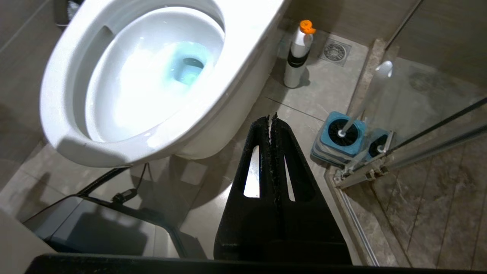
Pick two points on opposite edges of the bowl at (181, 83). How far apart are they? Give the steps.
True span ≈ 59.3 cm
Opposite edges: (41, 83), (263, 83)
Apparent span = 263 - 41 = 222 px
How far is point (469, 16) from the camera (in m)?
0.668
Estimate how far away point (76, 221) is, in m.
0.508
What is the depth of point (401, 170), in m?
0.760
